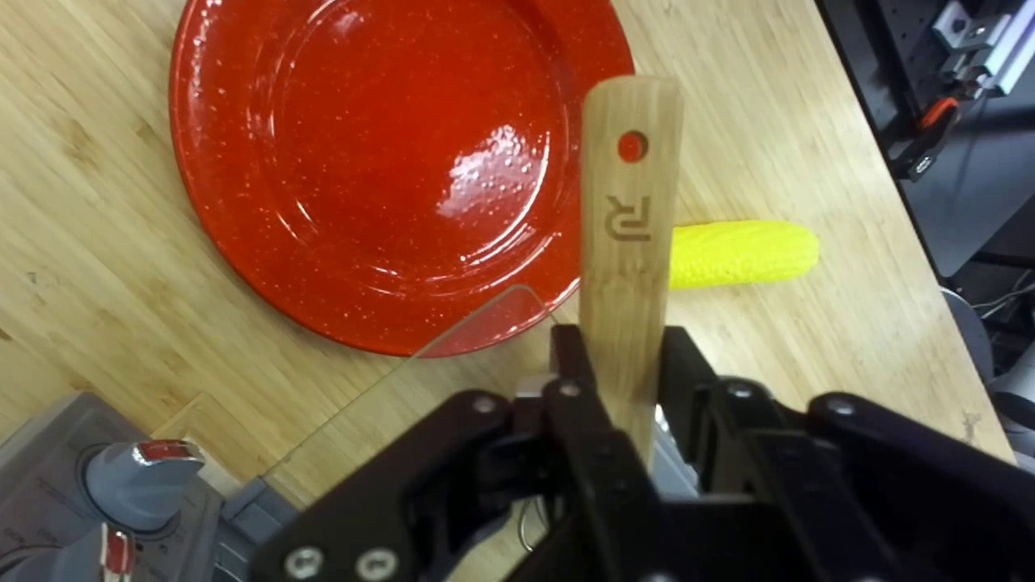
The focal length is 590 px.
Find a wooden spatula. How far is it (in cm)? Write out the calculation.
Position in the image: (634, 103)
Edges: (581, 264), (668, 271)
Span in the image = √((668 - 581)² + (271 - 264)²) = 87 px
Physical span ≈ 2.2 cm
Distance = focal length · physical span / span in the image = 590 · 2.2 / 87 = 14.9 cm
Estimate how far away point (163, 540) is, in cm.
21.8
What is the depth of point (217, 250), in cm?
32.0
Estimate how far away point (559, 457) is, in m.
0.104
